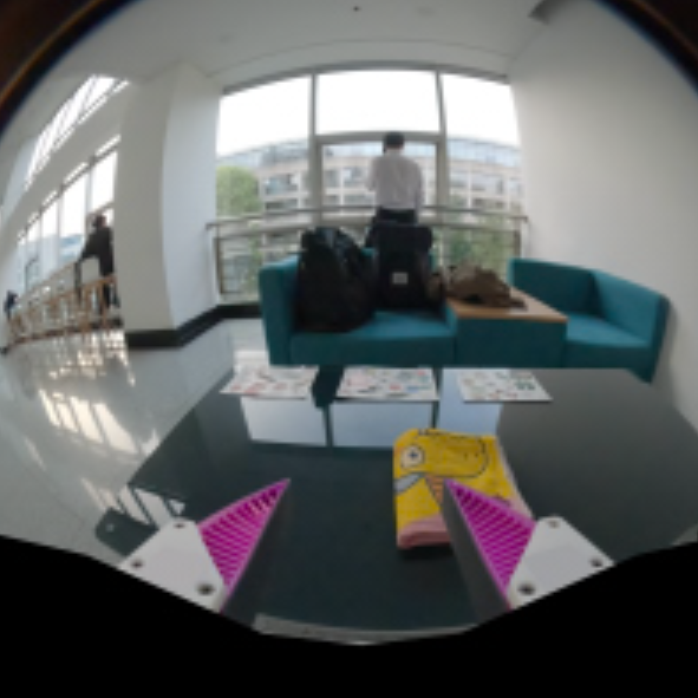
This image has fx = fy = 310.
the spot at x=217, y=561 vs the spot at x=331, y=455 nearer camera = The spot at x=217, y=561
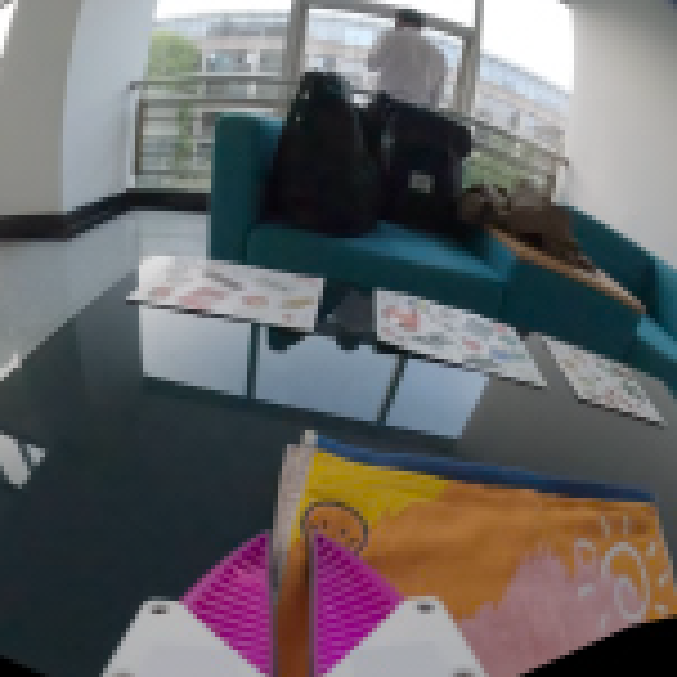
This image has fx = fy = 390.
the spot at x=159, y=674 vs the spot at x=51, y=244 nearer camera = The spot at x=159, y=674
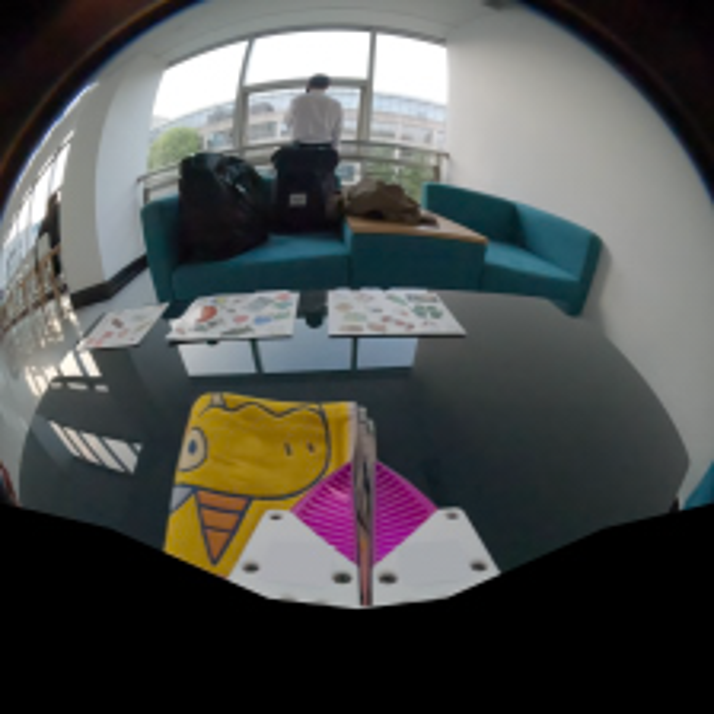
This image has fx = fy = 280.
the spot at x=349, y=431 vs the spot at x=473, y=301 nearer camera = The spot at x=349, y=431
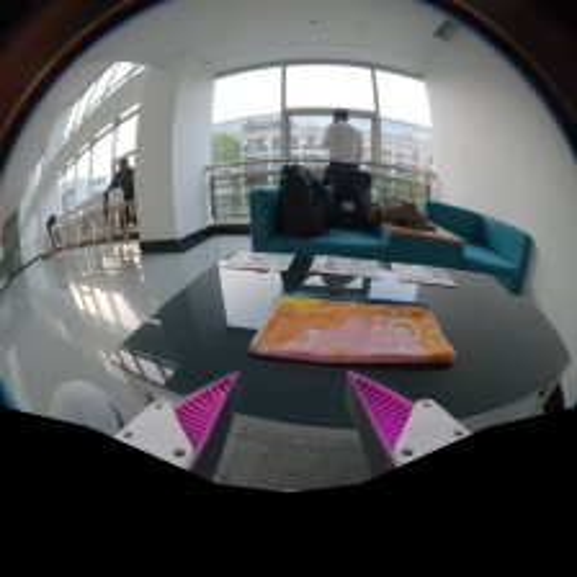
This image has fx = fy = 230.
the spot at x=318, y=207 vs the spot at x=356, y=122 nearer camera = The spot at x=318, y=207
